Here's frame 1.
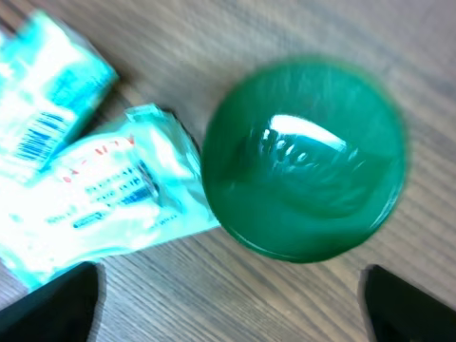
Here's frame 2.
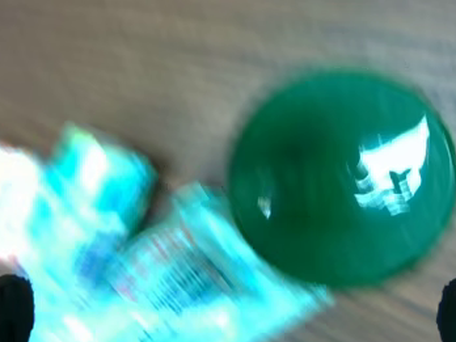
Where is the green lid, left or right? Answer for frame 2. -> right
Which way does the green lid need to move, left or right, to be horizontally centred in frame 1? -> left
